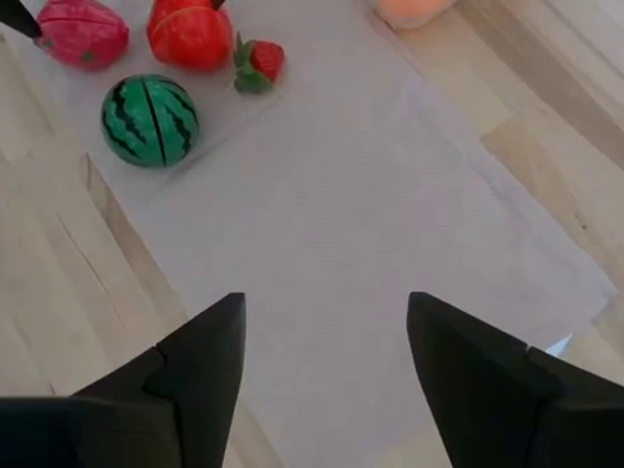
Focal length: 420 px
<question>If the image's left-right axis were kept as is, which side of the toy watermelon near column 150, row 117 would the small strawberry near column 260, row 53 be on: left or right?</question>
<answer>Right.</answer>
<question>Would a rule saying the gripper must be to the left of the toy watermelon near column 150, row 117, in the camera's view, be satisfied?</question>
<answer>No.</answer>
